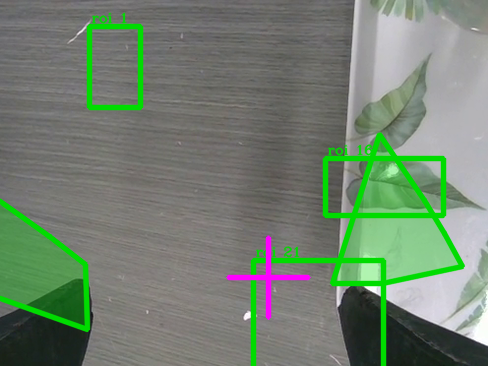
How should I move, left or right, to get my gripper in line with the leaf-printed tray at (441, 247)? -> Right
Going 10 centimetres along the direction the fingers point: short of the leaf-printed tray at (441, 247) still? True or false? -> False
